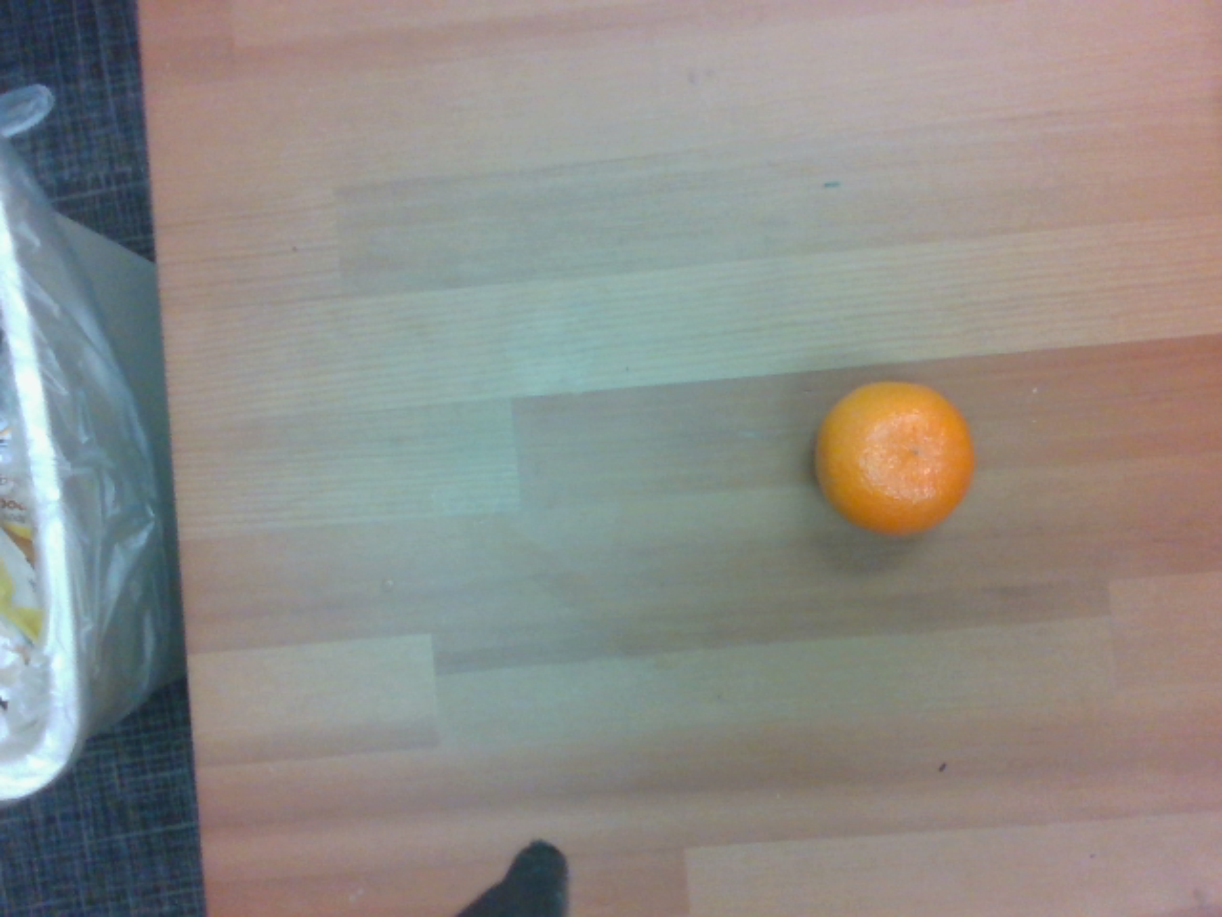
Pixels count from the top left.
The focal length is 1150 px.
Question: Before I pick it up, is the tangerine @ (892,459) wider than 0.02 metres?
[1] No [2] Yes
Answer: 2

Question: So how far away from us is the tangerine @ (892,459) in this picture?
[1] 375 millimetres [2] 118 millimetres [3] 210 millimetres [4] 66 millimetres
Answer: 1

